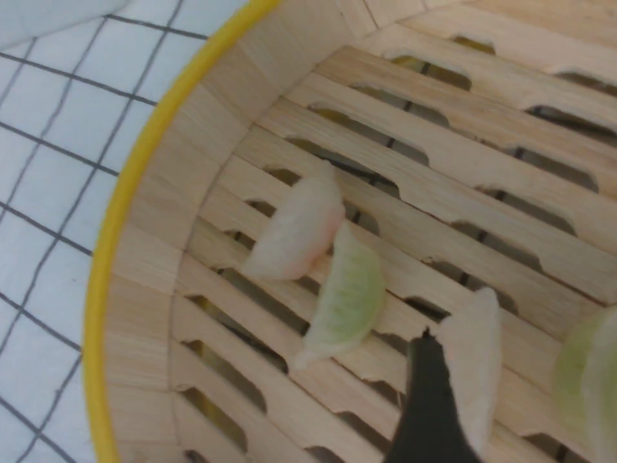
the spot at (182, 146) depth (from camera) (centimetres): 20.1
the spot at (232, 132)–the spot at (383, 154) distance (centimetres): 5.5
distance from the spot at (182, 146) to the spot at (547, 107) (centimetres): 12.1
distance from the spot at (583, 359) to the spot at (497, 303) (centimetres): 2.8
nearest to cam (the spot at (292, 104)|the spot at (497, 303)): spot at (497, 303)
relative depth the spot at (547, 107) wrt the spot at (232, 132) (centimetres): -2.8
